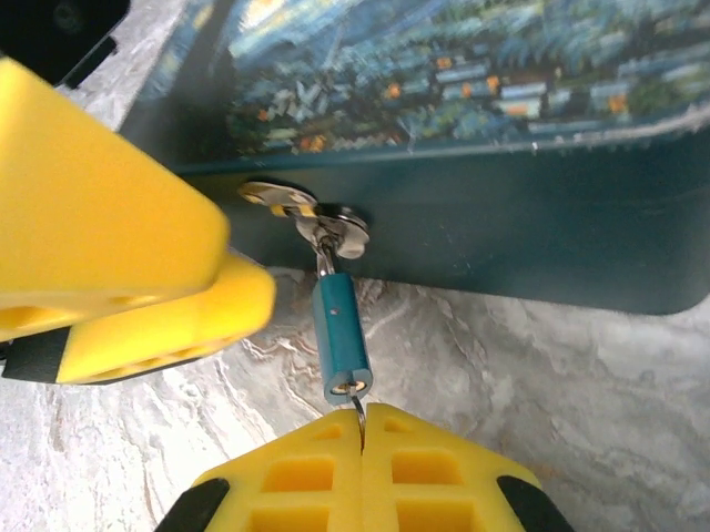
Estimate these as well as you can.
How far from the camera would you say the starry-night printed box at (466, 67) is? 7.3 cm
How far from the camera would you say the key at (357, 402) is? 9.4 cm
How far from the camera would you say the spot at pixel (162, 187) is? 7.1 cm
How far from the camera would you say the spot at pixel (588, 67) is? 6.1 cm
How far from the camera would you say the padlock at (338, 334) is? 9.7 cm
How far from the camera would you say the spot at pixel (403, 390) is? 13.5 cm
